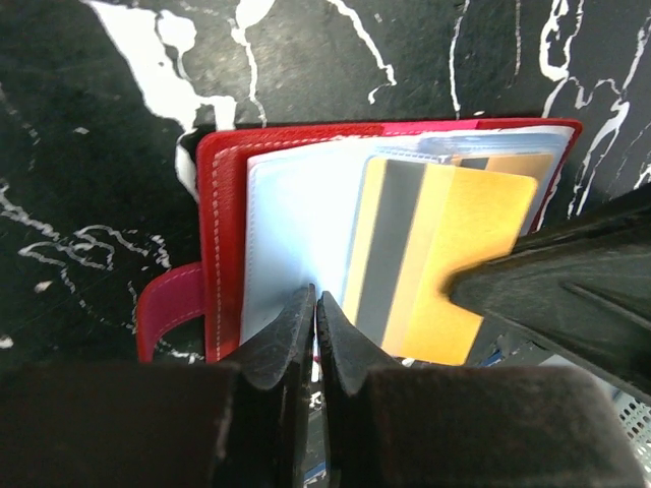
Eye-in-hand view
[INFO] point (296,366) or the gold card at pixel (458,254) in front: Point (296,366).
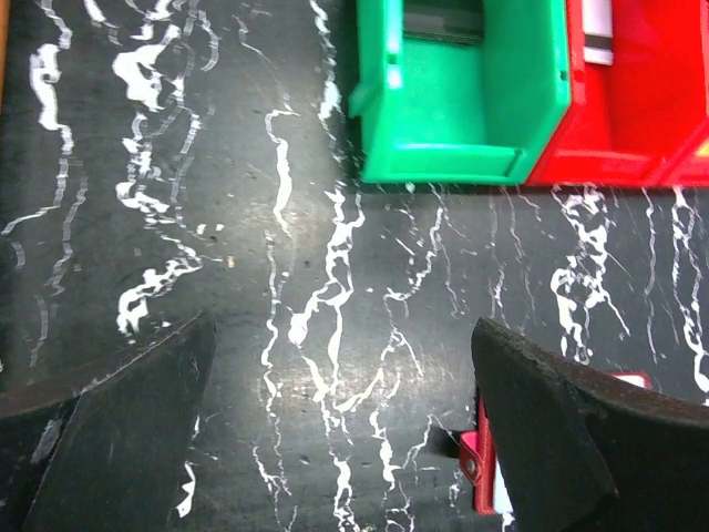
[INFO] point (70,64) or point (542,268) in front: Point (70,64).
